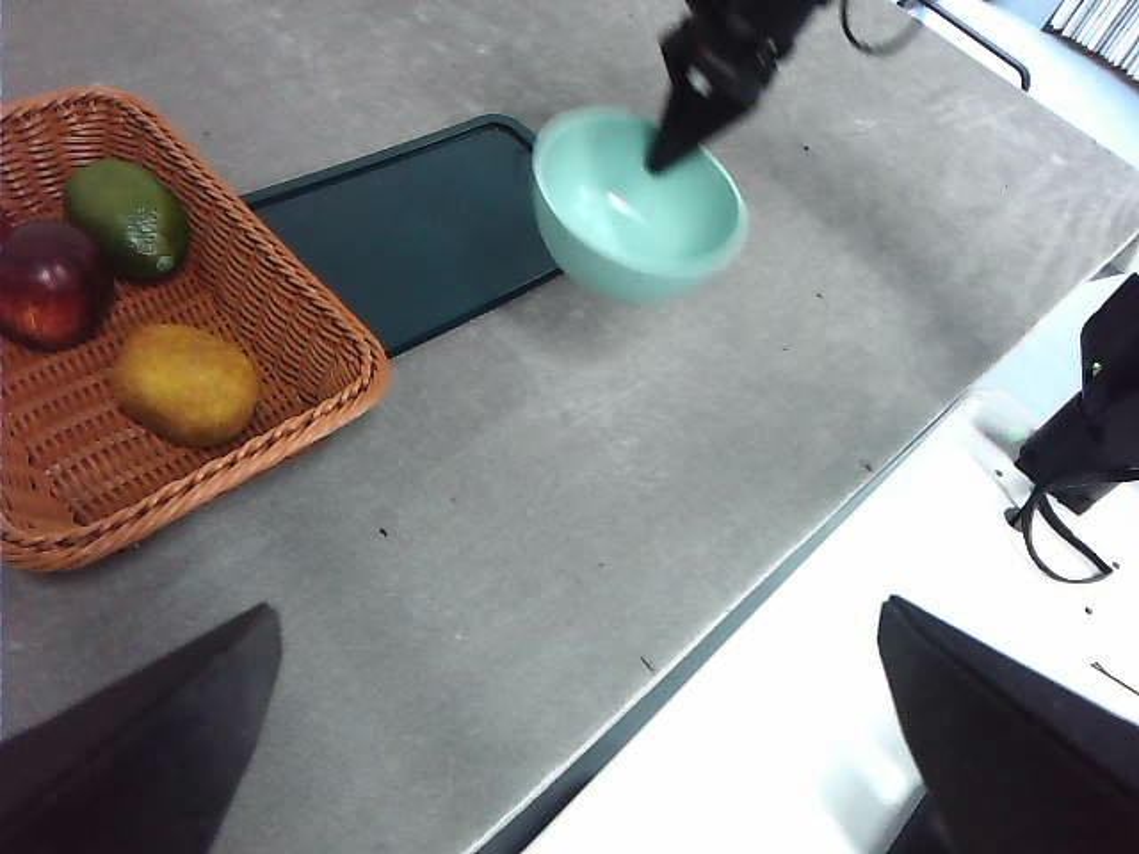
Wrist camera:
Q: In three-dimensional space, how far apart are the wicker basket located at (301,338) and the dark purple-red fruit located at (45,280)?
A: 12.5 cm
